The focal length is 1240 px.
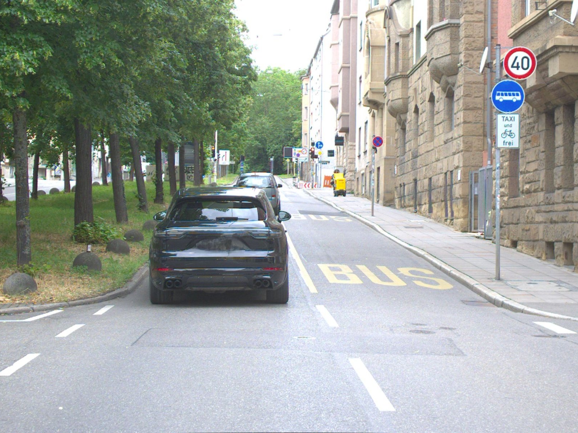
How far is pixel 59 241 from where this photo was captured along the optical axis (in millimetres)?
25803

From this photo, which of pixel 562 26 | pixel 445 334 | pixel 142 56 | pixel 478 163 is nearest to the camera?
pixel 445 334

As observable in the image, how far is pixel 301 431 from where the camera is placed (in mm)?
8153

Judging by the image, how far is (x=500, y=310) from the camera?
1905 cm

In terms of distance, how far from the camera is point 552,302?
19.3 metres

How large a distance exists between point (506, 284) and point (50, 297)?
27.3ft

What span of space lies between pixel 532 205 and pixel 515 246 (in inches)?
75.6

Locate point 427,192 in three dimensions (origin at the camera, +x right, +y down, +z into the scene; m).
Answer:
(5.41, -0.93, 48.41)

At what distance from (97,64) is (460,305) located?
6.64 meters

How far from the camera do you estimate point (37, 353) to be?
38.7 ft

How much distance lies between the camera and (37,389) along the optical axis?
9.52m

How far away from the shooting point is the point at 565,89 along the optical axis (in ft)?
80.8

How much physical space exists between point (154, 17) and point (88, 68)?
4.06 feet

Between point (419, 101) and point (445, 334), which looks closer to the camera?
point (445, 334)

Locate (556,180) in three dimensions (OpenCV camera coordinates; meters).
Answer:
(5.71, -0.76, 26.49)

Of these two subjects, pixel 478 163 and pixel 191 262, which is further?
pixel 478 163

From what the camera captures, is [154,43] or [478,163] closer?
[154,43]

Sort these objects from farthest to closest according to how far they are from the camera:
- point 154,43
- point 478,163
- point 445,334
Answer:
1. point 478,163
2. point 154,43
3. point 445,334

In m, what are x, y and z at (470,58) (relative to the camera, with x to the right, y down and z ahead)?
(5.53, -4.78, 37.85)

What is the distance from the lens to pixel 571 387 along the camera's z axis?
34.9 ft

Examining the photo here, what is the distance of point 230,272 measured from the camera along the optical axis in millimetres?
16476

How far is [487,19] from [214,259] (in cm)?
2277

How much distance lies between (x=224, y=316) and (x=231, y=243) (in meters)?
1.13
